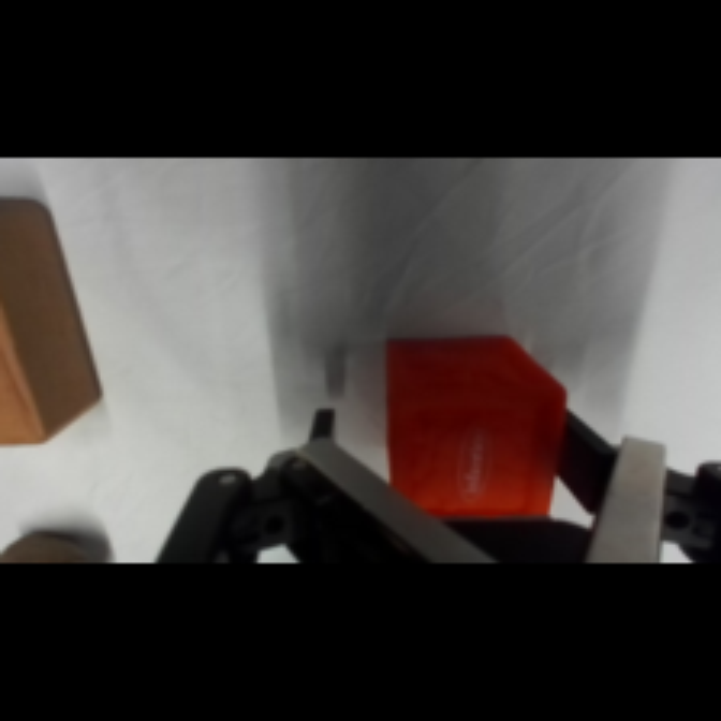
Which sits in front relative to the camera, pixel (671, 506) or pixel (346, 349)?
pixel (671, 506)
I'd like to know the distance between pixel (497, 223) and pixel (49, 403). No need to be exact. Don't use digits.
one hundred eighty-four millimetres
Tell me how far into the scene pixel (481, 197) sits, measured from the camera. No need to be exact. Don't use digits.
one hundred forty-six millimetres
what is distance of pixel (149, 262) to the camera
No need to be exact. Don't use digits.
one hundred fifty-seven millimetres
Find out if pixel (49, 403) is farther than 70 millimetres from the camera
yes
